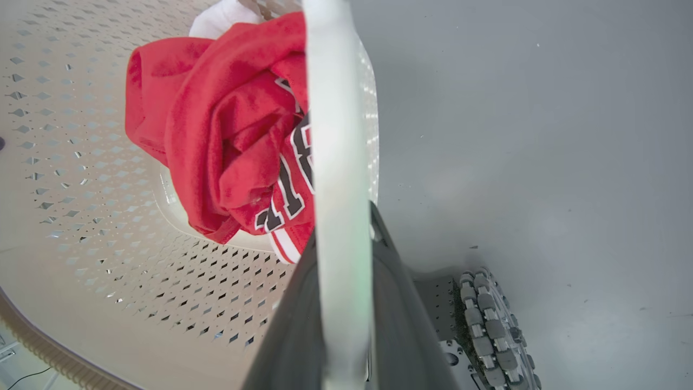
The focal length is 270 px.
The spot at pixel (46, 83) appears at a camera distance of 0.222 m.
